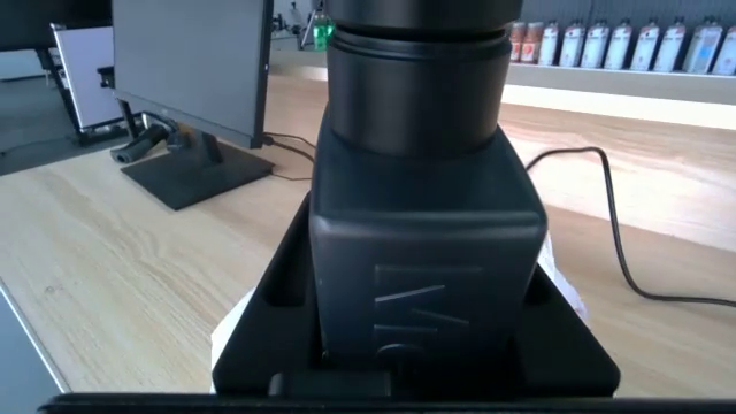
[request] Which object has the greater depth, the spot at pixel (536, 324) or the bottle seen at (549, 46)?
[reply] bottle seen at (549, 46)
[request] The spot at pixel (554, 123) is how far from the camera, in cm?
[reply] 47.7
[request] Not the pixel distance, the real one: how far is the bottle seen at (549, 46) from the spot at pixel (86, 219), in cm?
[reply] 163.8
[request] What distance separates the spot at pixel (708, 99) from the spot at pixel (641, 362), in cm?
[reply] 23.4
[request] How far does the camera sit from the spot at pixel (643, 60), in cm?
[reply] 145.0
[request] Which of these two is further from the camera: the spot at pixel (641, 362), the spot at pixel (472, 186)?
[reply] spot at pixel (641, 362)
